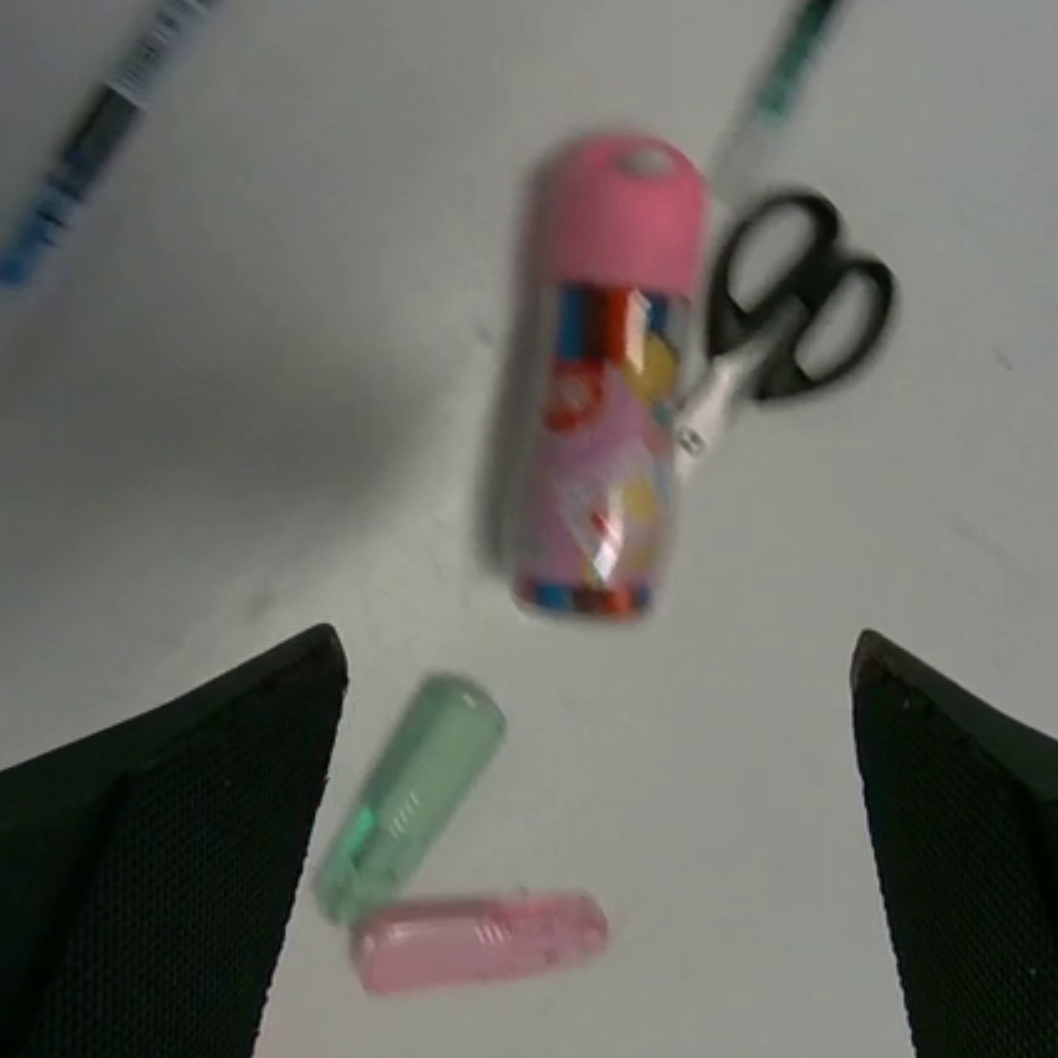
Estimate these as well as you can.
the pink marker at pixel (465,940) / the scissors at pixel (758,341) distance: 219 mm
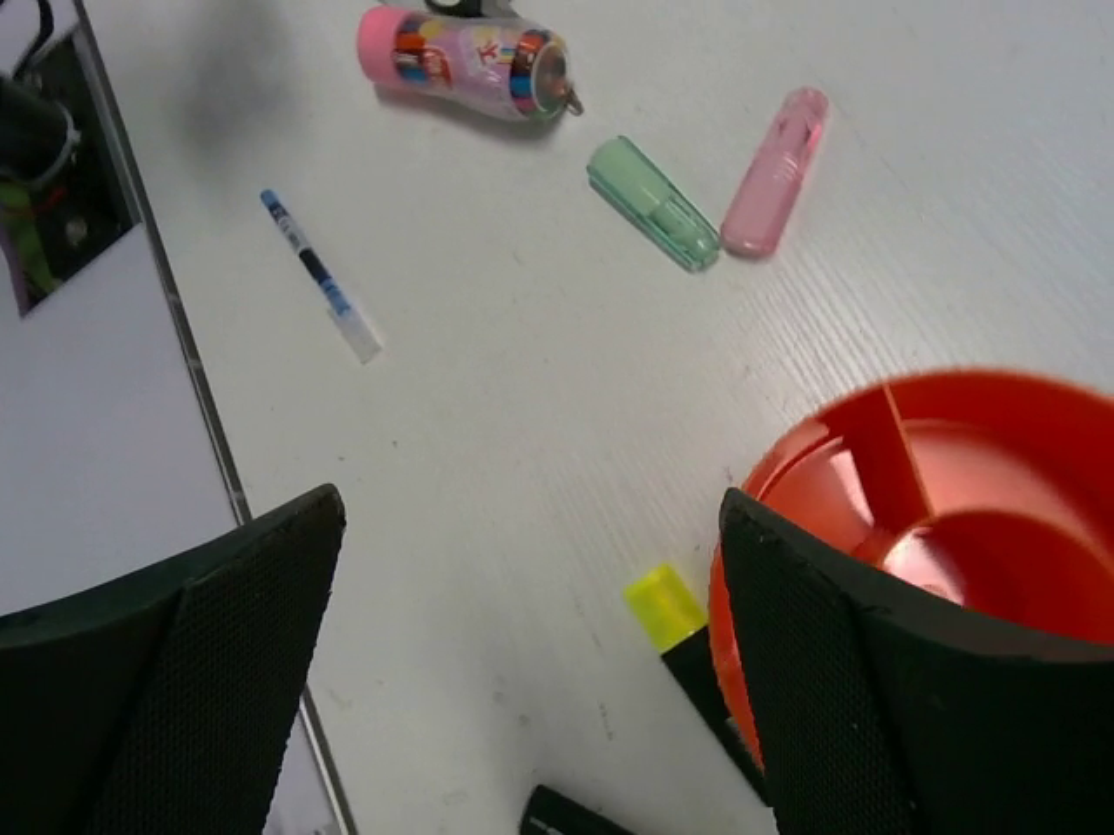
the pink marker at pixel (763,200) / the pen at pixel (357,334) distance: 231 mm
